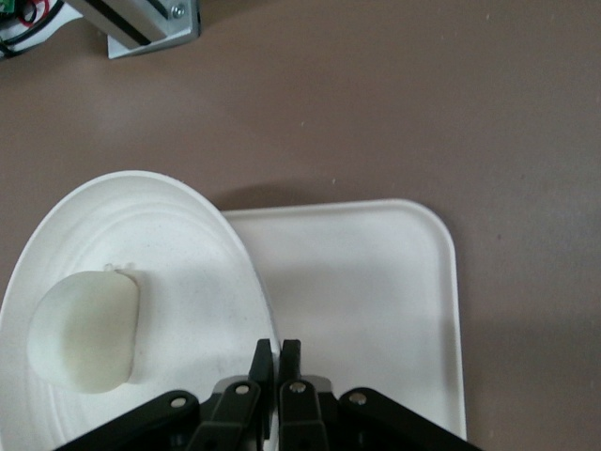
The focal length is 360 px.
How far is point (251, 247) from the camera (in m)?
0.249
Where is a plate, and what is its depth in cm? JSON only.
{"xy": [170, 244], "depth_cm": 19.5}
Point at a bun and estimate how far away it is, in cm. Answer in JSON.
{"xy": [84, 330], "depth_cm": 17.7}
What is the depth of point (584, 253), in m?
0.200
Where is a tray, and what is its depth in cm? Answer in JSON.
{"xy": [376, 301], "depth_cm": 22.4}
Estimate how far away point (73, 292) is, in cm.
18.3
